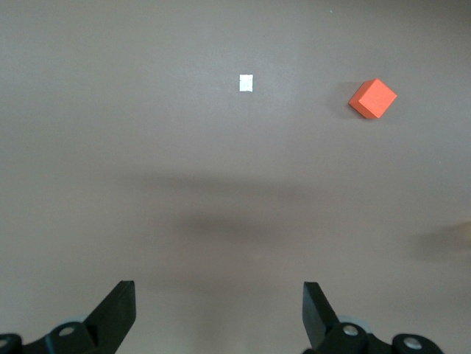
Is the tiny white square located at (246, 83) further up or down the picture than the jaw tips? up
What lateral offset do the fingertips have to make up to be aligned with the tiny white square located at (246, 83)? right by 26 millimetres
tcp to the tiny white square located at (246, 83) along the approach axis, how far 382 millimetres
